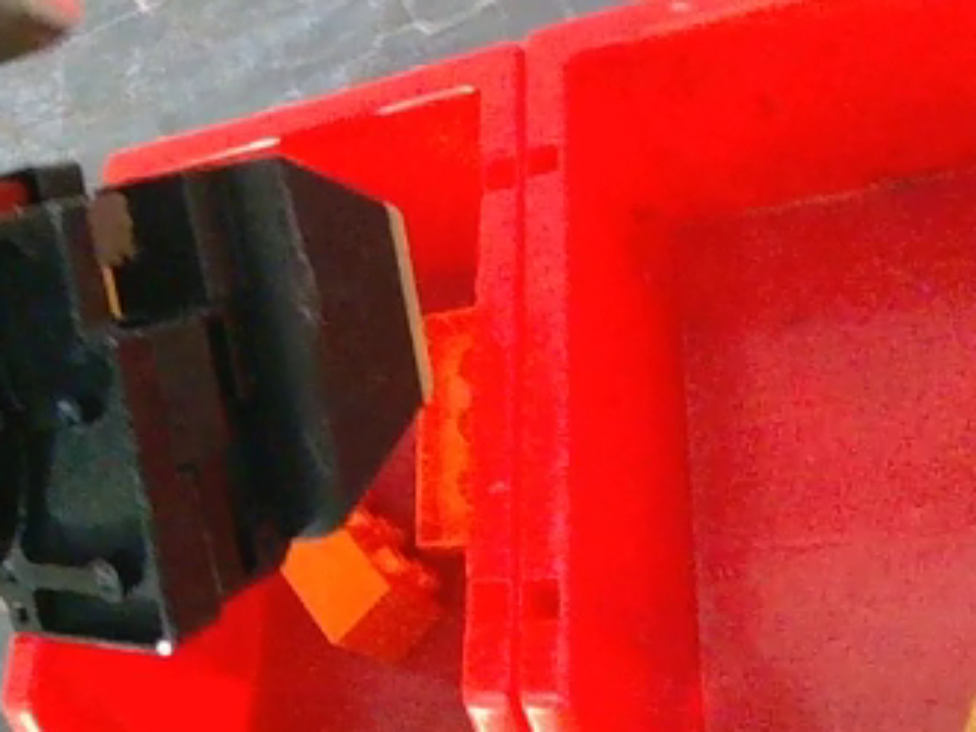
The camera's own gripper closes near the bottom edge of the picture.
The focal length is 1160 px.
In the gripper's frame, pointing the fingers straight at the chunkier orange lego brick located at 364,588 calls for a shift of 4 mm left and 108 mm down.
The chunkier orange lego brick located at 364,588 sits 270 mm from the camera.
